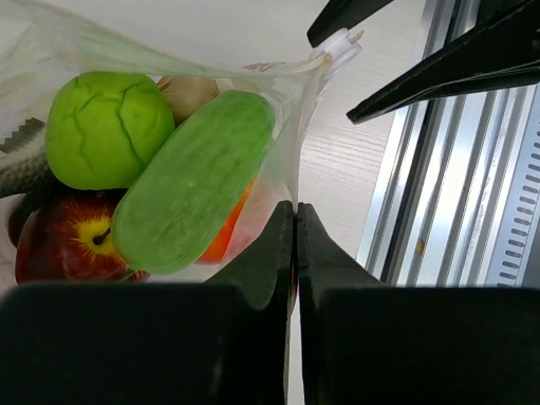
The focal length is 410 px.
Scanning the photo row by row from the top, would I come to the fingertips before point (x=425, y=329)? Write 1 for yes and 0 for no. 1.
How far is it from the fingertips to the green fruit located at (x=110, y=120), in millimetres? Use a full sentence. From the end effector fingertips to the green fruit located at (x=110, y=120) it is 114 millimetres.
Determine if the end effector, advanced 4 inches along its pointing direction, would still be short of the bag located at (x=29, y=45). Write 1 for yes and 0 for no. 1
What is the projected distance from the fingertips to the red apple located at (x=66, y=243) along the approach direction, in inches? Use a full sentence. In the pointing direction, the distance still to close between the jaws and the red apple located at (x=66, y=243) is 0.9 inches.
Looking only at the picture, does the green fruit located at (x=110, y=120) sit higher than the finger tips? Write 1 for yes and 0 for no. 1.
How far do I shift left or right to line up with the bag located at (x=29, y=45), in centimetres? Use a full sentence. The lateral offset of the bag located at (x=29, y=45) from the gripper fingertips is 21.1 centimetres to the left.
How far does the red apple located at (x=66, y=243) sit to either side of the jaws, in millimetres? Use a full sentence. Compared with the fingertips, the red apple located at (x=66, y=243) sits off to the side by 124 millimetres to the left.
